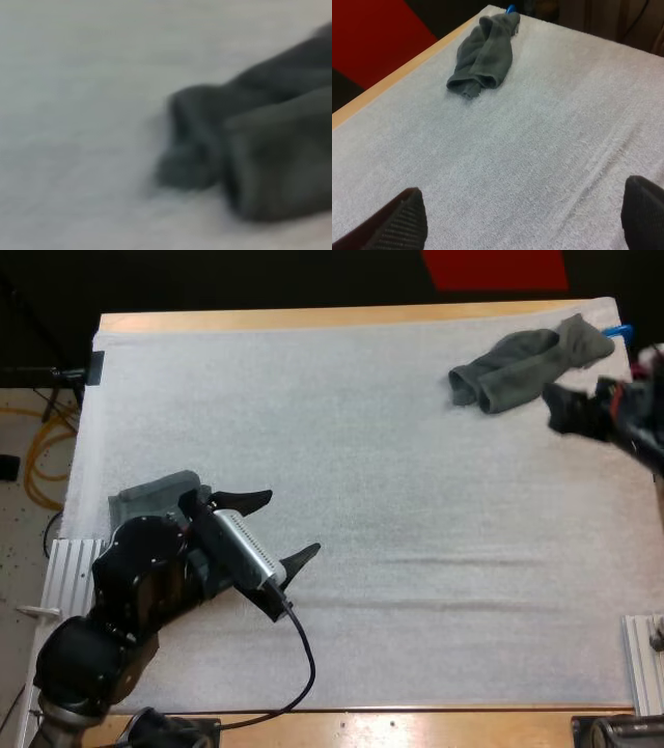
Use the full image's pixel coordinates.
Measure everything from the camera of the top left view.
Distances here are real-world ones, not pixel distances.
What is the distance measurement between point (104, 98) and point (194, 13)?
9.4cm

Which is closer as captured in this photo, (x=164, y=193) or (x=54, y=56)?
(x=164, y=193)

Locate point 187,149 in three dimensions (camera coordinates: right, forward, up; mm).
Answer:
(13, 444, -15)

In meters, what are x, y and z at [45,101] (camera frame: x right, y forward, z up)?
(-0.088, 0.514, 0.017)

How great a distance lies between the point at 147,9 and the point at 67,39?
0.217 ft

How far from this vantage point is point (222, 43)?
0.506 m

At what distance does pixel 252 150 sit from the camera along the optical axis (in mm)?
422

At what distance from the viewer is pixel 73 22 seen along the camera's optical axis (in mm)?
553

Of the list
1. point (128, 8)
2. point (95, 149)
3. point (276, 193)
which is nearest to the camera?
point (276, 193)

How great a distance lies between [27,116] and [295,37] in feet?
0.648

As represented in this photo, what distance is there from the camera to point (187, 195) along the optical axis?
0.444m

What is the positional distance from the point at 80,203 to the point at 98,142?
46 millimetres

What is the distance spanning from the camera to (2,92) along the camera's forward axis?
0.530 m

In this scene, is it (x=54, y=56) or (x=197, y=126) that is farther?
(x=54, y=56)

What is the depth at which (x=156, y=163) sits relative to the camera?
0.462 metres

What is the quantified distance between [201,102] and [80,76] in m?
0.113

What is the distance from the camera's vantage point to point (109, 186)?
0.460 meters

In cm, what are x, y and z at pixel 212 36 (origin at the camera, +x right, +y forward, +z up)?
(3.4, 51.1, 6.3)

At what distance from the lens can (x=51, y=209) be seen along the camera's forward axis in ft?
1.512

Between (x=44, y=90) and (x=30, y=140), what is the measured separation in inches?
1.74

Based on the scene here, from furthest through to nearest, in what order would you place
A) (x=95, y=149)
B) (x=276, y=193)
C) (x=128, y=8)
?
(x=128, y=8), (x=95, y=149), (x=276, y=193)

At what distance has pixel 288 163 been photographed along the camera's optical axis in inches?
16.50
